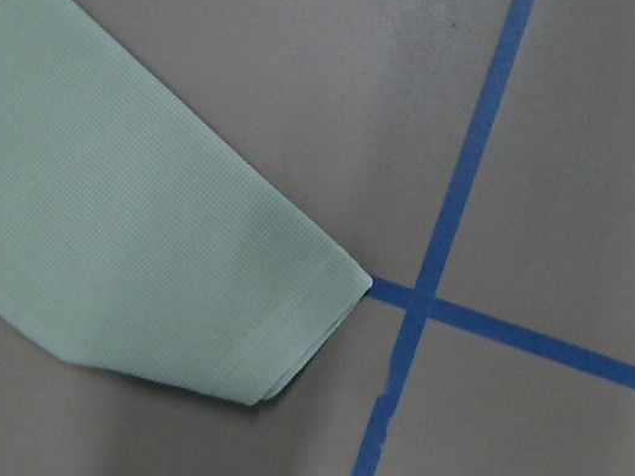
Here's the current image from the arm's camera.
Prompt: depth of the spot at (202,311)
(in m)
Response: 0.261m.

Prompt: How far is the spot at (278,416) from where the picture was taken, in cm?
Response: 26.0cm.

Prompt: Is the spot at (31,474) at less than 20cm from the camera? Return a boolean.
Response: False

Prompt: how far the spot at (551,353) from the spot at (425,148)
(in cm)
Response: 11.0cm.

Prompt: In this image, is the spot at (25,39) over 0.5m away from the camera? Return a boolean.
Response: False

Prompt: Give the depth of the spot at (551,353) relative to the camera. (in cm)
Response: 25.9cm.

